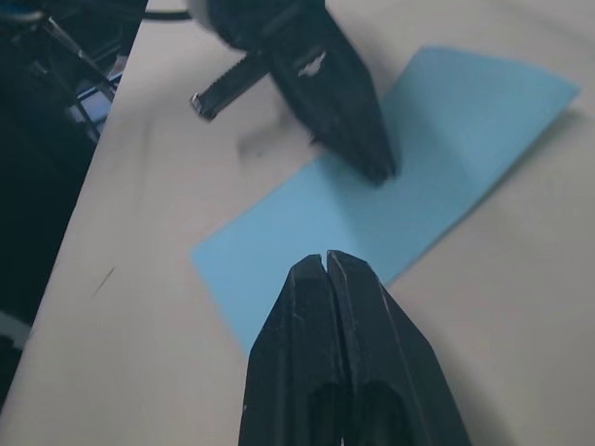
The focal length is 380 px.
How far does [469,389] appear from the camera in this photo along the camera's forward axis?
10.3 cm

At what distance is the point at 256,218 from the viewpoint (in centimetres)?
17.2

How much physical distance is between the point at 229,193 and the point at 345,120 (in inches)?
2.90

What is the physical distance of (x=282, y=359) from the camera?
61 millimetres

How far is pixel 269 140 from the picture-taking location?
204 mm

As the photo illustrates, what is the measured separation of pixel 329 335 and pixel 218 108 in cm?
14.0

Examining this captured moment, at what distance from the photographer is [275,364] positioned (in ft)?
0.20

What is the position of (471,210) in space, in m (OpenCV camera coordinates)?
(0.060, -0.004, 0.131)

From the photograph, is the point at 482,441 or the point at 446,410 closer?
the point at 446,410

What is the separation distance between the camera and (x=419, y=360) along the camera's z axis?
0.06 meters

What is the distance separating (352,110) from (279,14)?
51 millimetres

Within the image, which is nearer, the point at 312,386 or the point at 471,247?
the point at 312,386

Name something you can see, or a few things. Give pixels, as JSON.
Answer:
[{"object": "paper", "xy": [449, 120]}]

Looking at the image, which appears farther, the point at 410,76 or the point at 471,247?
the point at 410,76

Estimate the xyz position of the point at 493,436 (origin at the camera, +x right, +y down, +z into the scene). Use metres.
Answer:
(0.050, 0.054, 0.095)

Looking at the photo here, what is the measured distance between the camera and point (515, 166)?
0.13 m

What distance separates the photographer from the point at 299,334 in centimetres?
6.5

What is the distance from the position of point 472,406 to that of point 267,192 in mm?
118
